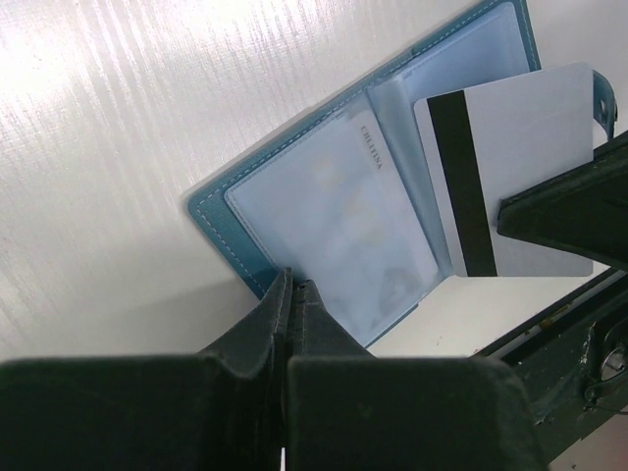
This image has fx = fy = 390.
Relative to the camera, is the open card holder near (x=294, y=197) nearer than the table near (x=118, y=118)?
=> no
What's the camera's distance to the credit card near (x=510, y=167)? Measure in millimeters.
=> 141 millimeters
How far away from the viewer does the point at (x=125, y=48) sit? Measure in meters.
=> 0.110 meters
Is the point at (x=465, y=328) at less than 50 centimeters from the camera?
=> yes
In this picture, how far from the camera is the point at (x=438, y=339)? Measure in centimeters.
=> 20.5 centimeters
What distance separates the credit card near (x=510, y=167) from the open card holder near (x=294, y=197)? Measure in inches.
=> 3.2 inches
